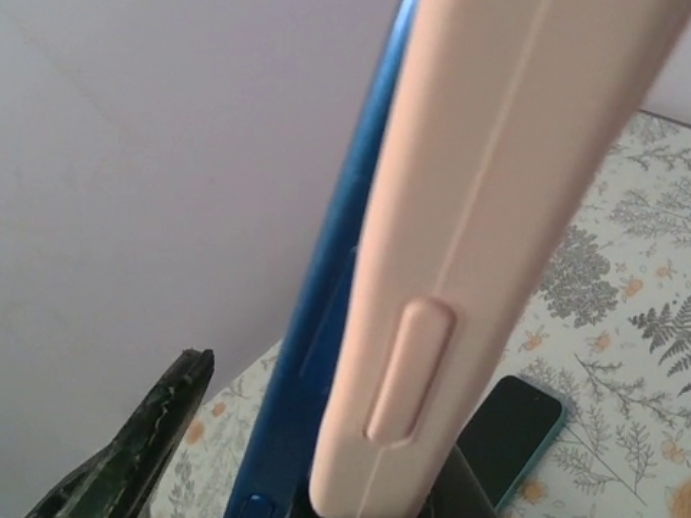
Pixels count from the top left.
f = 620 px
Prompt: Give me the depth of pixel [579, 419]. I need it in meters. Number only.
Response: 0.464

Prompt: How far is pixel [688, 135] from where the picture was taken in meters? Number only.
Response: 0.586

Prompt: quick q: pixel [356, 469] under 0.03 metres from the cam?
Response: Nope.

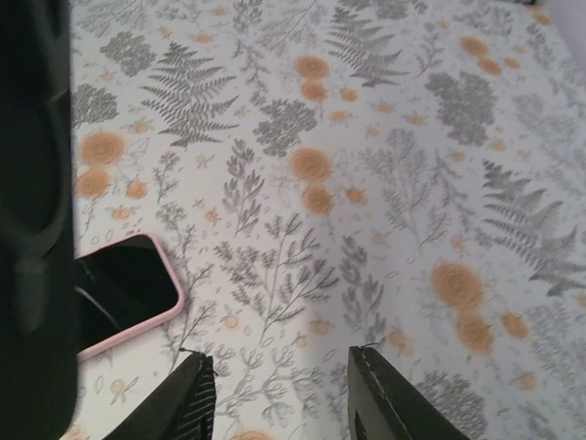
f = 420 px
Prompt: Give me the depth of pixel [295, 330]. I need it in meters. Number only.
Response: 0.317

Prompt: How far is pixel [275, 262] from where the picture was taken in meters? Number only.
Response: 0.345

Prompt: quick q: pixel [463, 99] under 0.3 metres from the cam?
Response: Nope.

